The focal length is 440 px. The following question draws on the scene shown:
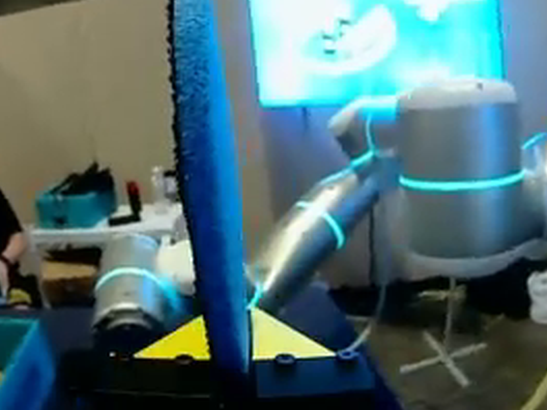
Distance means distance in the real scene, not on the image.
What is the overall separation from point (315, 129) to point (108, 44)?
50.04 inches

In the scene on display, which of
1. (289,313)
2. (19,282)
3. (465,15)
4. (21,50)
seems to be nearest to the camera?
(289,313)

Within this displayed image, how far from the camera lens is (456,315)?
2251 millimetres

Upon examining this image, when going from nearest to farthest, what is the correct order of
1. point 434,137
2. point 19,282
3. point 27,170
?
point 434,137, point 19,282, point 27,170

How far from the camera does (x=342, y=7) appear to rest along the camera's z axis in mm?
1584

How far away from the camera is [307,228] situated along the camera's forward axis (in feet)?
1.964

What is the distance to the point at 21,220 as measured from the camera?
8.545ft

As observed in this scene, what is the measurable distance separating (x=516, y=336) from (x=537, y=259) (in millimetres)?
715

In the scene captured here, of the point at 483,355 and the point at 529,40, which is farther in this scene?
the point at 529,40

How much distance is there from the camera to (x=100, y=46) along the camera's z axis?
226.3 centimetres

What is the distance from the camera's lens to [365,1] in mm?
1526

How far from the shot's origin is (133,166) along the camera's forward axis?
244.6cm

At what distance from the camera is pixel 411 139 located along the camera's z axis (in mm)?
369

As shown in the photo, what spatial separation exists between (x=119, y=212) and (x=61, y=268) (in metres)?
0.412

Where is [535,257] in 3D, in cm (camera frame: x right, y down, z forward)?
(167.6, 39.1, 244.4)

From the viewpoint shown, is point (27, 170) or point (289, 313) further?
point (27, 170)

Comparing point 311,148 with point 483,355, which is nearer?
point 483,355

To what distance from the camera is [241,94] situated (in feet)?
7.195

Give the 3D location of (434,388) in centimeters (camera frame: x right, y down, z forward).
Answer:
(70.7, 82.1, 172.3)

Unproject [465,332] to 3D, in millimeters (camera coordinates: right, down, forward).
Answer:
(1003, 691, 2086)

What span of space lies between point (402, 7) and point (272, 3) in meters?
0.578

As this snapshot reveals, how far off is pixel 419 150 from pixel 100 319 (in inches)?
15.71

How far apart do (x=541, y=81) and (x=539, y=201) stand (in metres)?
2.277
